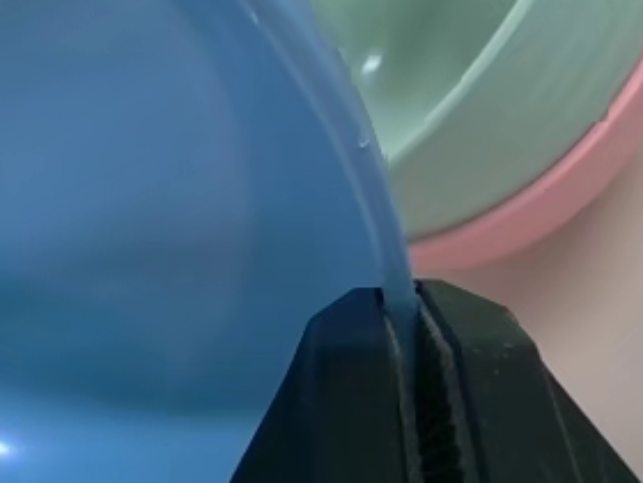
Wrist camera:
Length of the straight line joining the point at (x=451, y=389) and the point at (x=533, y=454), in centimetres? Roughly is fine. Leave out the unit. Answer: 1
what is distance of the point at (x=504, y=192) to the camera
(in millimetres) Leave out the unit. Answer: 192
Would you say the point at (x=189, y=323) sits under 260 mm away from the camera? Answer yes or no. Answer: Yes.
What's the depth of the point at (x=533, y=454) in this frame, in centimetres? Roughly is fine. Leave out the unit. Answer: 7
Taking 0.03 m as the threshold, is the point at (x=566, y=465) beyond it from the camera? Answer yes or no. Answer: Yes.
